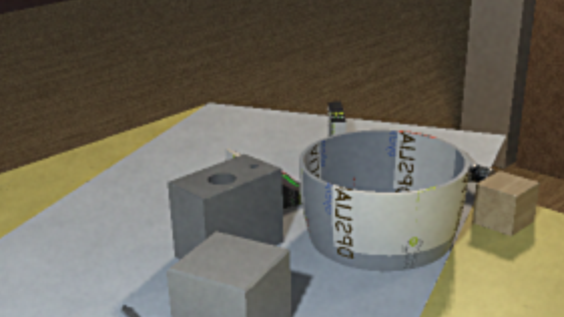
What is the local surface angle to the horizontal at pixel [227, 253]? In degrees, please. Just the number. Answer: 0
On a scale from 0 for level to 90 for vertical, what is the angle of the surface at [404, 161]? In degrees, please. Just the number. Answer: 86
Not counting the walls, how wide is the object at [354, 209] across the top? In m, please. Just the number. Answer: 0.103
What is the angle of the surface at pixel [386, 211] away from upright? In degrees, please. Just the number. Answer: 1
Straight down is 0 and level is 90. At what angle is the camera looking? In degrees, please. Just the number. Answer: 67
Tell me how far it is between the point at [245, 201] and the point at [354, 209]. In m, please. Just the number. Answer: 0.069
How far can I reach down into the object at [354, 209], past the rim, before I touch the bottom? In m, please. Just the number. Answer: 0.054
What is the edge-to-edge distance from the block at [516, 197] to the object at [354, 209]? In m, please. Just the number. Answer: 0.014
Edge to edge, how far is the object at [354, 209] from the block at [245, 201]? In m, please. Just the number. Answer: 0.012
